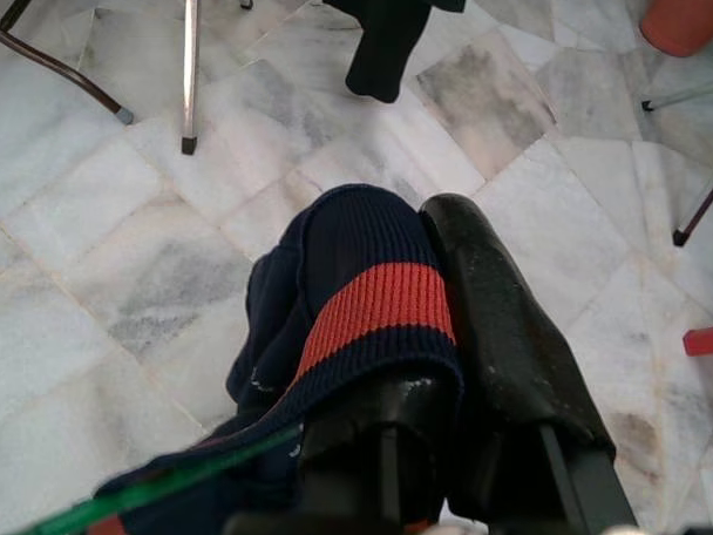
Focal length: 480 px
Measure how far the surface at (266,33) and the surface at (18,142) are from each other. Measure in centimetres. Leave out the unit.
55.5
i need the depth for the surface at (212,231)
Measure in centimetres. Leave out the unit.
84.6
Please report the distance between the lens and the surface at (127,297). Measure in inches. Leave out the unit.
30.4
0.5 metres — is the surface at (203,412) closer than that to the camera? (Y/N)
N.
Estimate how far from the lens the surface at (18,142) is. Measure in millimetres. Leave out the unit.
842
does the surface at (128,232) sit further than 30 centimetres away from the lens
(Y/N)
Y.
